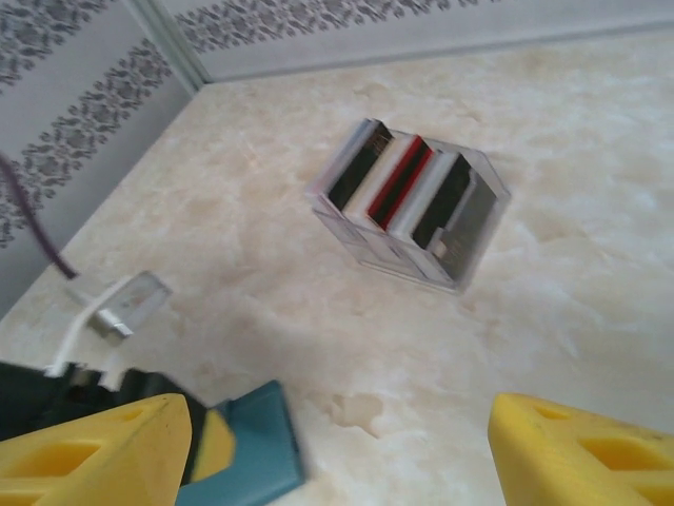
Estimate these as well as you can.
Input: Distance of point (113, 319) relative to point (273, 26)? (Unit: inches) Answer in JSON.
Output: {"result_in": 22}
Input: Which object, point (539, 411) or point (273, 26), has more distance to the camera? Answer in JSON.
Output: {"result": "point (273, 26)"}
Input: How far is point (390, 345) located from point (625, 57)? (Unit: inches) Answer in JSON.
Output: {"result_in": 14}
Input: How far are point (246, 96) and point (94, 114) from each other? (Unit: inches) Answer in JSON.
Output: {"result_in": 10}
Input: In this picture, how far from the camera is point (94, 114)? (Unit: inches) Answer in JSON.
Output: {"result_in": 26}
